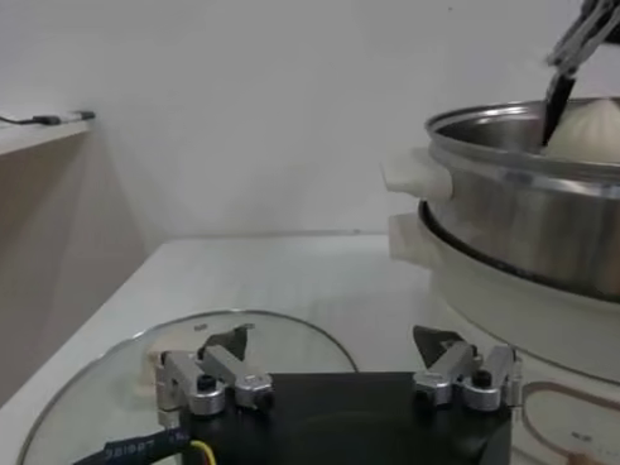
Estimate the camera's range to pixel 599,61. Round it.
about 0.56 m
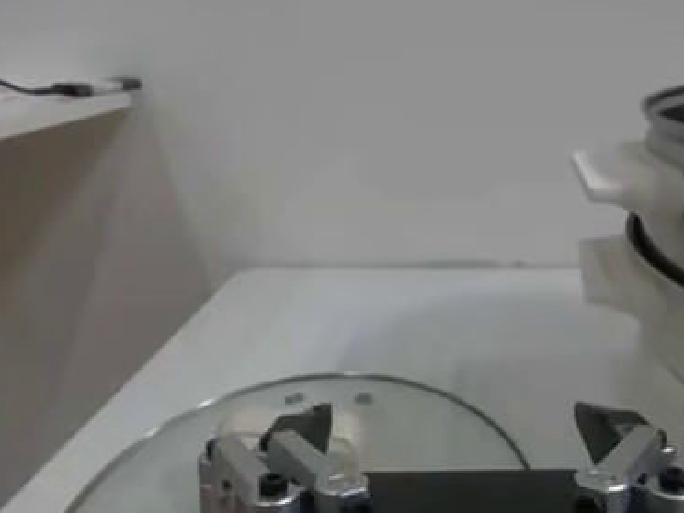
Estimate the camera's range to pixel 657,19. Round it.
about 0.54 m
